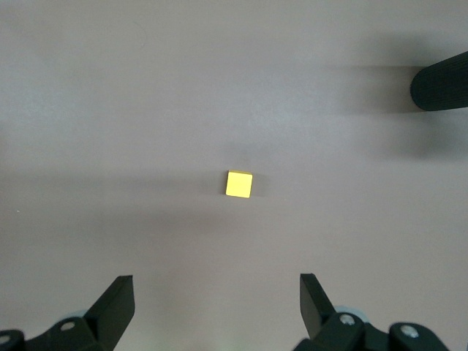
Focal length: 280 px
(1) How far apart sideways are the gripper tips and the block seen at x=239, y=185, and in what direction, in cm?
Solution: right by 2.3
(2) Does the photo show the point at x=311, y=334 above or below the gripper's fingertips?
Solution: below
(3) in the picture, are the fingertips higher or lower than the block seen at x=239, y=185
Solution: lower
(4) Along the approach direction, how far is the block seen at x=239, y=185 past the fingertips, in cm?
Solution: 42.8
